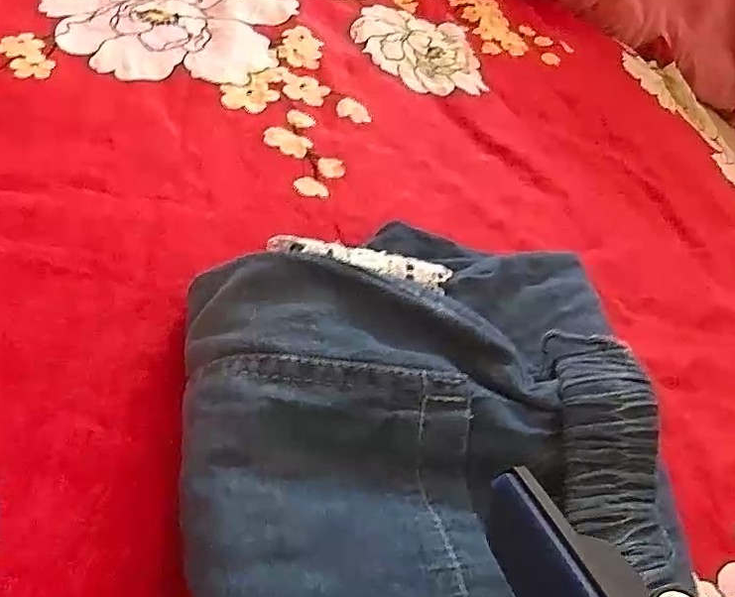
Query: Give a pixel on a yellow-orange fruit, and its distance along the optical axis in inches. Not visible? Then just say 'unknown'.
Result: unknown
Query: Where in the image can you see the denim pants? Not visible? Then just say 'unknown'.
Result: <366, 532>
